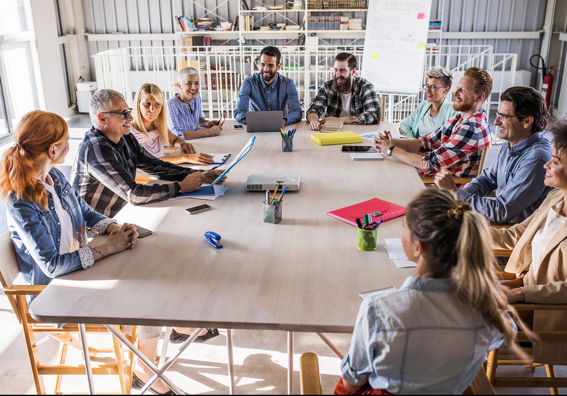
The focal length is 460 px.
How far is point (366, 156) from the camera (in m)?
2.885
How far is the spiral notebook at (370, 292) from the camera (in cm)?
141.4
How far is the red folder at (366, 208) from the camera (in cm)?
202.5
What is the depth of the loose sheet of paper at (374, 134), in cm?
338.3
